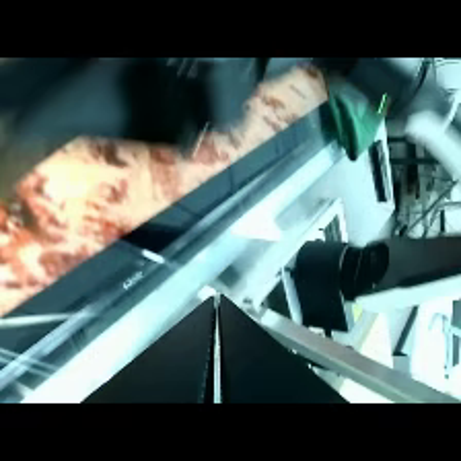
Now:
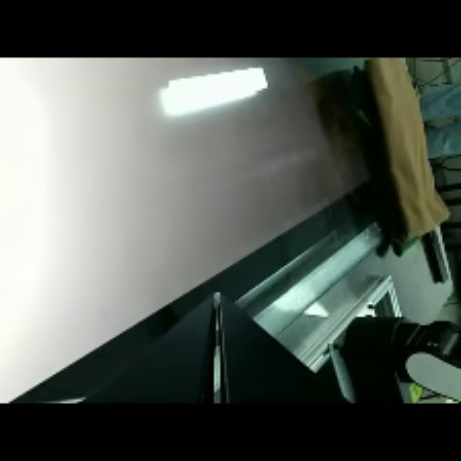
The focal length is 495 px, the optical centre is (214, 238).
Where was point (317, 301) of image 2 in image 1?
[272, 225]
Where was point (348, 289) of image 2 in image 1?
[301, 211]
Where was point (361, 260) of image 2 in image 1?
[314, 182]
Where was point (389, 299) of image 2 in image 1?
[338, 223]
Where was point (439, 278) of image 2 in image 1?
[382, 199]
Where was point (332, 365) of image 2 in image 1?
[283, 286]
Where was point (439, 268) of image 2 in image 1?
[383, 188]
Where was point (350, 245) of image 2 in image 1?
[305, 168]
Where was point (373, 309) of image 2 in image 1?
[322, 232]
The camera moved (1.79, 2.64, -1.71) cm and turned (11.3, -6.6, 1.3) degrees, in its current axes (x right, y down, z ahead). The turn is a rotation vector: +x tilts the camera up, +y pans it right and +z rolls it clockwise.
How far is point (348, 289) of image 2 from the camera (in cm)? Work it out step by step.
Match in image 1: (301, 211)
Lens distortion: small
Without the rotation = (301, 211) rotated by (-11.3, 6.6, -1.3) degrees = (363, 307)
Parallax in y = 307 - 289 = 18 px
Pixels from centre = 307 - 238 = 69 px
Depth = (focal length * move down - pixels from centre * move ahead) / parallax = (495 * 2.64 - 69 * (-1.71)) / 18 = (1306.8 - (-117.99)) / 18 = 1424.79 / 18 = 79.2 cm
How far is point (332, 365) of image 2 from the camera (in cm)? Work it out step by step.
Match in image 1: (283, 286)
Lens distortion: small
Without the rotation = (283, 286) rotated by (-11.3, 6.6, -1.3) degrees = (349, 388)
Parallax in y = 388 - 365 = 23 px
Pixels from centre = 388 - 238 = 150 px
Depth = (focal length * move down - pixels from centre * move ahead) / parallax = (495 * 2.64 - 150 * (-1.71)) / 23 = (1306.8 - (-256.5)) / 23 = 1563.3 / 23 = 68.0 cm
